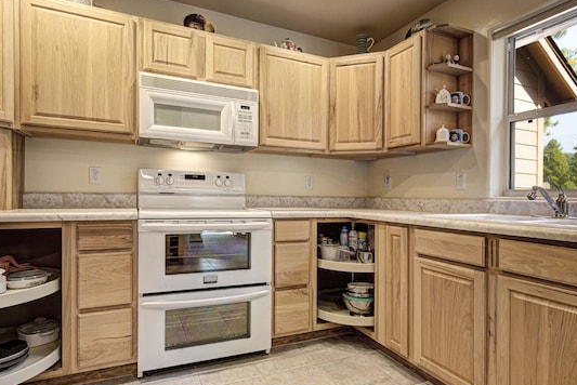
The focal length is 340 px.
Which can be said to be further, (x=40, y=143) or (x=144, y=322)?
(x=40, y=143)

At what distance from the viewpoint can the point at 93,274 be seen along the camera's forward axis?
5.90ft

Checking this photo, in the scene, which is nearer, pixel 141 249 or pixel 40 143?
pixel 141 249

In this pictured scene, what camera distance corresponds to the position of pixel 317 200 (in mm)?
3062

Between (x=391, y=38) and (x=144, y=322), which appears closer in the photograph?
(x=144, y=322)

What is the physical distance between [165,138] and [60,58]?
74 cm

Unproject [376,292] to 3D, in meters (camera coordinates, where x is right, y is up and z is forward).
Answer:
(0.58, -0.66, 2.24)

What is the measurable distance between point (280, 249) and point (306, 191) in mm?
900

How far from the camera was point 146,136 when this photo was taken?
2123 millimetres

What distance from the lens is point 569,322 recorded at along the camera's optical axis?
1.19m

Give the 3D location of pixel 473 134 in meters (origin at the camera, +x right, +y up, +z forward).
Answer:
(1.26, 0.39, 2.29)

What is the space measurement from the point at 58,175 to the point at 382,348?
96.5 inches

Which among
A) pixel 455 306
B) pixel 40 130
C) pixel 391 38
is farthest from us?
pixel 391 38

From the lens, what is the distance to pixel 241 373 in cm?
195

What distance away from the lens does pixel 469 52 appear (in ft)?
7.59

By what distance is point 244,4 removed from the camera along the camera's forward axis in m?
2.58

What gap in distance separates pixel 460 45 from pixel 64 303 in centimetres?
294

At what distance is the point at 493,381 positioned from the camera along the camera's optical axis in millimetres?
1467

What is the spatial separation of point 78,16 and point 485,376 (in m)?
2.90

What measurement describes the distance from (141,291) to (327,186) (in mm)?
1827

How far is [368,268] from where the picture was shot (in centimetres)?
229

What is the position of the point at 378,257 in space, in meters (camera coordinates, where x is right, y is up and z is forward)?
(0.59, -0.43, 2.21)

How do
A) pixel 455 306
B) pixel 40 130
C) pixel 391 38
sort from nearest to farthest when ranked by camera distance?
pixel 455 306 → pixel 40 130 → pixel 391 38
